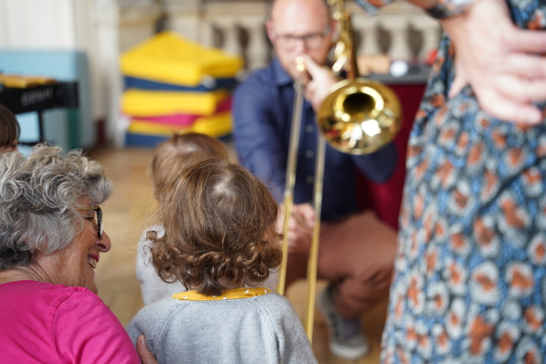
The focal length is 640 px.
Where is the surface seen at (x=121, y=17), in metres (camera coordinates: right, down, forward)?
(-1.17, -1.27, 4.95)

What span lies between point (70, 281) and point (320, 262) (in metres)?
1.15

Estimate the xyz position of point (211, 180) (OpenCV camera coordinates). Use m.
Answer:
(-0.11, 0.00, 1.12)

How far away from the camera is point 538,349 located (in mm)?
877

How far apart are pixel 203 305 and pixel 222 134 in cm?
385

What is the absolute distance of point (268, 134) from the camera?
2131 mm

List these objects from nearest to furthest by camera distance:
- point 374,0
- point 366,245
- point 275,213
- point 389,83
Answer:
point 374,0, point 275,213, point 366,245, point 389,83

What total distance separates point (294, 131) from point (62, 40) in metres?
2.90

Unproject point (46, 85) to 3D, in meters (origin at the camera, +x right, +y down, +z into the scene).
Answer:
(-0.99, -0.42, 2.79)

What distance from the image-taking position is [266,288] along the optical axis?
117 centimetres

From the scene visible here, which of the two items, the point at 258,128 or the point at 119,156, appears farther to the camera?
the point at 119,156

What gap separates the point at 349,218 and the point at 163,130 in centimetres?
291

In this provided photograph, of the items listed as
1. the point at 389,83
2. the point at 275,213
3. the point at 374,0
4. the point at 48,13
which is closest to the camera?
the point at 374,0

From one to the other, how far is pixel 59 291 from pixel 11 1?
374 centimetres

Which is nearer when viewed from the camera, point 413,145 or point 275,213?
point 413,145

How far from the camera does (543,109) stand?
2.68 feet

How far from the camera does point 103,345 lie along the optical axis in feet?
3.09

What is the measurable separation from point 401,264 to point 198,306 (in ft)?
1.19

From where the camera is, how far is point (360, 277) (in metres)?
2.05

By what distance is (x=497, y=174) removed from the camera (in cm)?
84

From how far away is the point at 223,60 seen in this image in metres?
4.98

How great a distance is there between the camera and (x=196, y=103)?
4.72 metres

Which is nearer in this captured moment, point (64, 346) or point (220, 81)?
point (64, 346)
